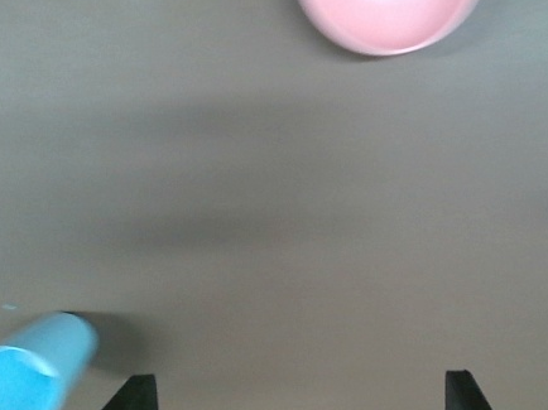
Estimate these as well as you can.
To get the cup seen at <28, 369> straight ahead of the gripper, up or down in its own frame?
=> You'd move down.
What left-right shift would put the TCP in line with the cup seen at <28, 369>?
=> Approximately 26.7 centimeters left.
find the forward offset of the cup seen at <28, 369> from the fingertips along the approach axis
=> 26.6 centimeters ahead.
